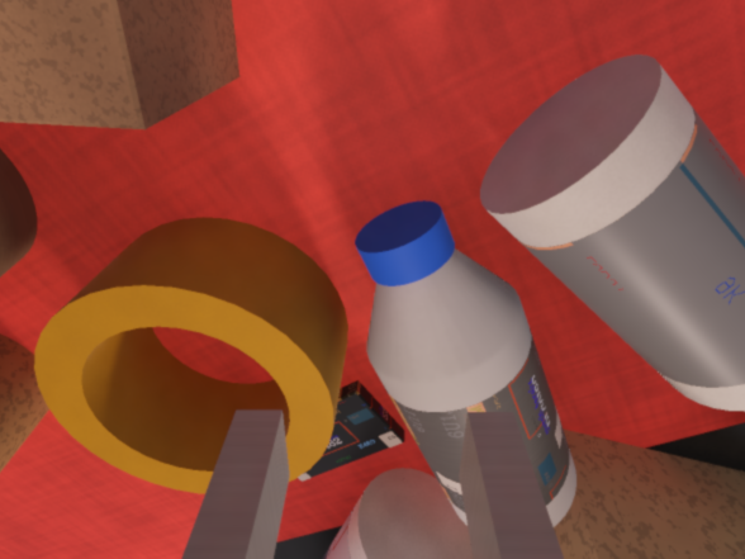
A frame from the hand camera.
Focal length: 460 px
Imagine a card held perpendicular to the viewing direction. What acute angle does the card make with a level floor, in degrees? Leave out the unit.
34
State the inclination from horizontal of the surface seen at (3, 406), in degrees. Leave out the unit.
88
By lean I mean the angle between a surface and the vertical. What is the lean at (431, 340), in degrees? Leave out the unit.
59
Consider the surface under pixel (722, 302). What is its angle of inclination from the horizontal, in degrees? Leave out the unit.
5
